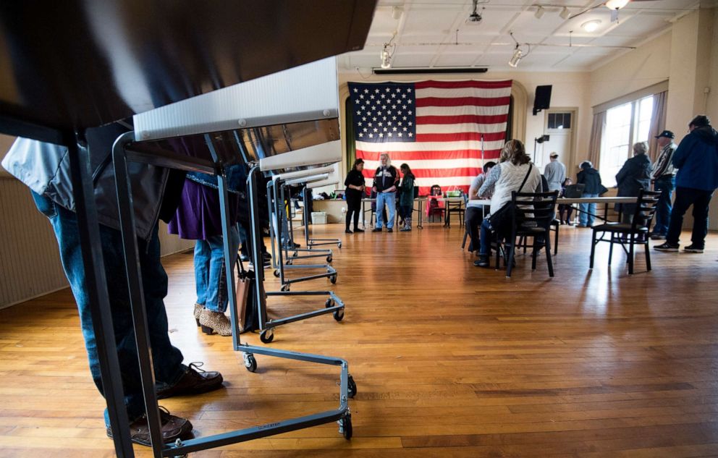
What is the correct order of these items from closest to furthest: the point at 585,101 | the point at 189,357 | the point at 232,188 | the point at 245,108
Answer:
1. the point at 245,108
2. the point at 189,357
3. the point at 232,188
4. the point at 585,101

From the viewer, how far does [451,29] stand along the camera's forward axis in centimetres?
609

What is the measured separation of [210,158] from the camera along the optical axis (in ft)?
3.83

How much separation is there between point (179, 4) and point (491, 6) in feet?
21.4

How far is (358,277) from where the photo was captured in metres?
2.67

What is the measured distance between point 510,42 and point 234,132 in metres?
7.68

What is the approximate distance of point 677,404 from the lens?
1039 millimetres

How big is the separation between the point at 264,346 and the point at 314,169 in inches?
50.5

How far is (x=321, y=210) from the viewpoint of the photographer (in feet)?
25.7

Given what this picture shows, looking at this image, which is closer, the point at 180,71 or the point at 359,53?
the point at 180,71

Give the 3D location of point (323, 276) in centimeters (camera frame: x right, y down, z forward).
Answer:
(-25, 33, 231)

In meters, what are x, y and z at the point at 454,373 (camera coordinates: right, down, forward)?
(0.36, 0.54, 1.21)

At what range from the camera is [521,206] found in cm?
256

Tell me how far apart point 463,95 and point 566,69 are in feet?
8.88

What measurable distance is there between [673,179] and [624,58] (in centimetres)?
433

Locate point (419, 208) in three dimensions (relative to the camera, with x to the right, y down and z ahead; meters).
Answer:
(1.35, -0.47, 7.29)

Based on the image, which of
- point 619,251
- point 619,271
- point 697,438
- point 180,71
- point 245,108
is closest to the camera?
point 180,71

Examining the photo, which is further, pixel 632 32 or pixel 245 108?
pixel 632 32

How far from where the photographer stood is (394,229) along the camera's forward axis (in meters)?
6.48

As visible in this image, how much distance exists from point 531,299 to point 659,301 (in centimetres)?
76

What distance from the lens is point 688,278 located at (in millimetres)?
2504

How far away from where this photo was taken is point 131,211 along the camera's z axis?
68 centimetres

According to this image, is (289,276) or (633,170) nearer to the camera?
(289,276)
